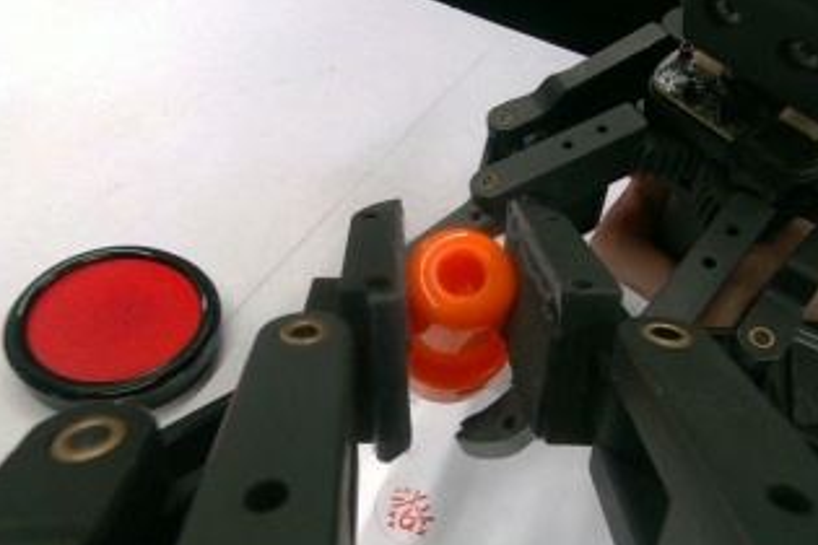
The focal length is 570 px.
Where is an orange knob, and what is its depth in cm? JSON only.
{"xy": [458, 266], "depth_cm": 10.0}
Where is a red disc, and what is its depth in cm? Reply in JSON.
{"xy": [115, 317], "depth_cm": 19.6}
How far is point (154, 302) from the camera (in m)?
0.203
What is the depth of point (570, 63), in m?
0.431
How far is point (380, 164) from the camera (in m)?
0.303
